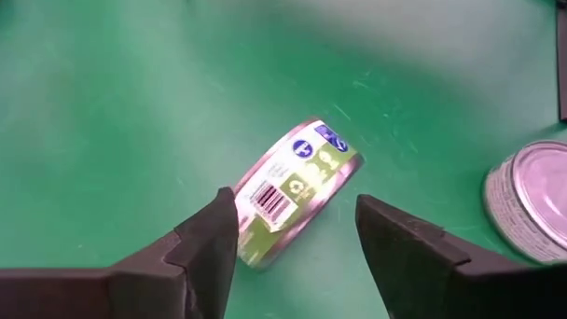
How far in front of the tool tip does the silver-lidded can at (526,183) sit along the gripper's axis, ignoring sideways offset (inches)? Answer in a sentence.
The silver-lidded can at (526,183) is 3.2 inches ahead.
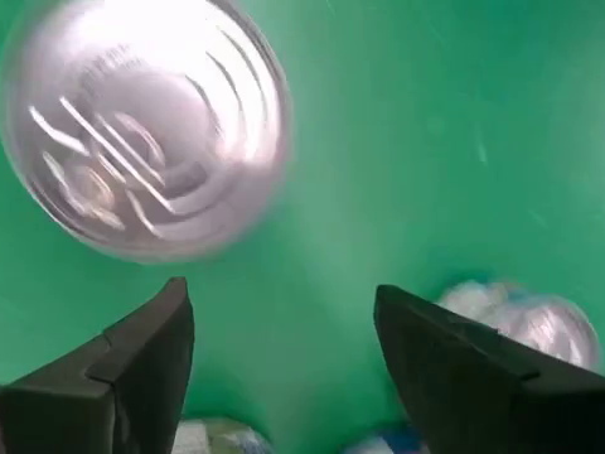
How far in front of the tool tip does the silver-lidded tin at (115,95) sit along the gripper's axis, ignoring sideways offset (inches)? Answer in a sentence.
The silver-lidded tin at (115,95) is 1.6 inches ahead.
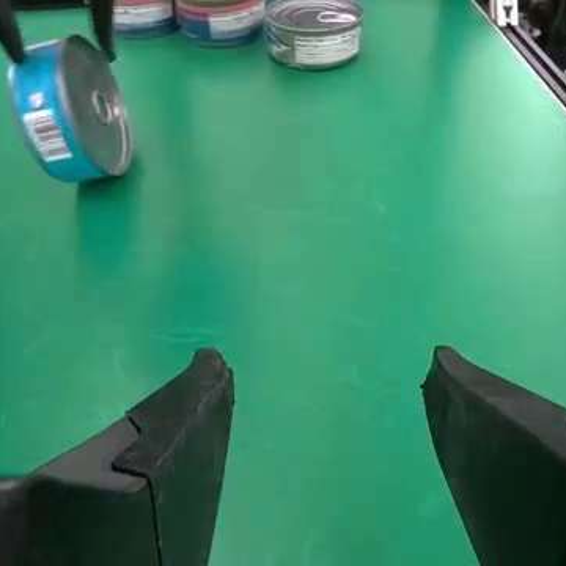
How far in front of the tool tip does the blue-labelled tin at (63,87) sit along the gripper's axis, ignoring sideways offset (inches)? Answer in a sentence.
The blue-labelled tin at (63,87) is 8.1 inches ahead.
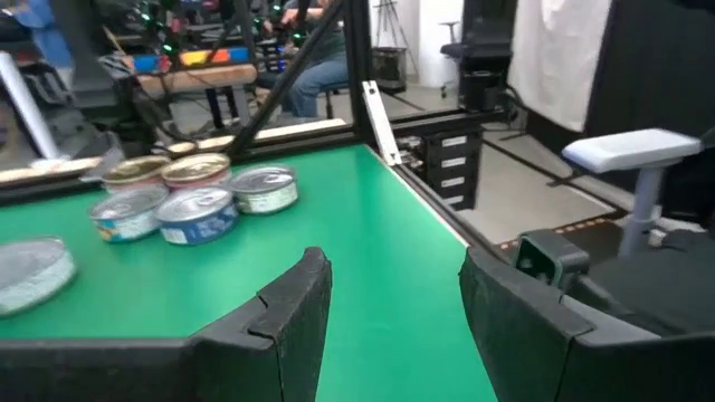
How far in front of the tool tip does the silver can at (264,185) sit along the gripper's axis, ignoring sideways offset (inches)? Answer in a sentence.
The silver can at (264,185) is 12.5 inches ahead.
